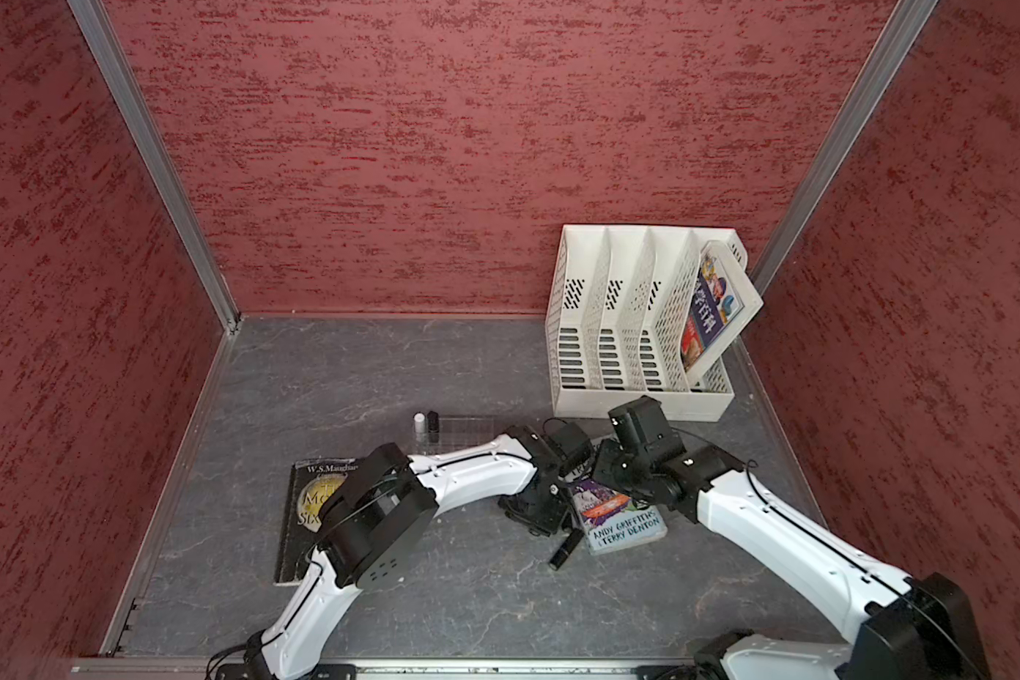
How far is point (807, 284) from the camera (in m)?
1.041
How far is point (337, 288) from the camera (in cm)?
121.7
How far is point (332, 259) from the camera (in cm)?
115.1
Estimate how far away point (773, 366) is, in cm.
115.2
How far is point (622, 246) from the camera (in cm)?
104.5
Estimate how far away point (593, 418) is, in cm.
105.4
